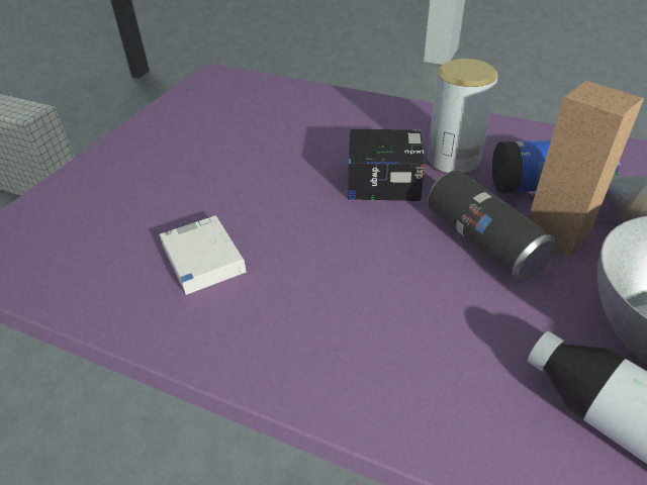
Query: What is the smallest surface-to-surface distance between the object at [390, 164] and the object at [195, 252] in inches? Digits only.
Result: 5.9
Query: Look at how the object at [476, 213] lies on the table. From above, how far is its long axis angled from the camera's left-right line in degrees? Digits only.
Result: 59
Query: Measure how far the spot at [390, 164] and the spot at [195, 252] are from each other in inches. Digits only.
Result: 9.0
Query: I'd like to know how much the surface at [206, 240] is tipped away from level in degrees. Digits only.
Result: 0
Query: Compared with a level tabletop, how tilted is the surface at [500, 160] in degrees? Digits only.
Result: 90
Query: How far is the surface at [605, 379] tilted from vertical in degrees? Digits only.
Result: 63
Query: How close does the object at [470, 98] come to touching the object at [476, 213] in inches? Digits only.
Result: 2.0
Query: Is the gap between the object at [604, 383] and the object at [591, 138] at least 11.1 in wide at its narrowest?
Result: no
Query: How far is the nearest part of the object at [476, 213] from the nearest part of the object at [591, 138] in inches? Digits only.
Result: 0.7
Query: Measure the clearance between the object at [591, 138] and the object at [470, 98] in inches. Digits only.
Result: 4.1
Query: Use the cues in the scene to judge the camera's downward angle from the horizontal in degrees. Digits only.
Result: 42
